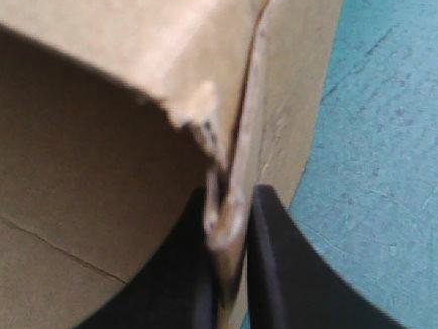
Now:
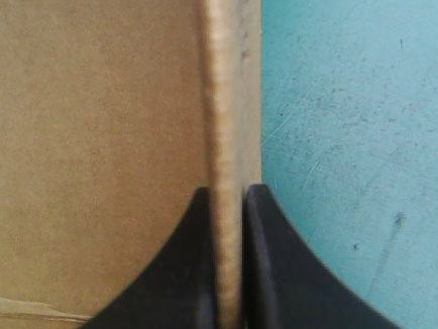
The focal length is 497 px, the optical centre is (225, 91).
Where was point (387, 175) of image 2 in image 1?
out of view
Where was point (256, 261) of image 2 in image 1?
on the gripper
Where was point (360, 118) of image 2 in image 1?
out of view
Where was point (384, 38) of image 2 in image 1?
out of view
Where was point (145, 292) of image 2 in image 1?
on the gripper
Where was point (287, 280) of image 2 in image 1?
on the gripper
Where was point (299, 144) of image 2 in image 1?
out of view
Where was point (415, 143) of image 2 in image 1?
out of view
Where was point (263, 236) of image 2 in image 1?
on the gripper
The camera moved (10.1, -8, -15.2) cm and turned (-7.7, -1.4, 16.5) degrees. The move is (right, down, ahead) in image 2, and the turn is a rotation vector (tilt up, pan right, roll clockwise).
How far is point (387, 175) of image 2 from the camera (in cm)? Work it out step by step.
Same point in image 1: out of view, so can't triangulate
Depth by eye: about 38.2 cm
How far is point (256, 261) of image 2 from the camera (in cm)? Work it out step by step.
Same point in image 1: it moves with the camera, so can't triangulate
Depth by eye: about 8.7 cm
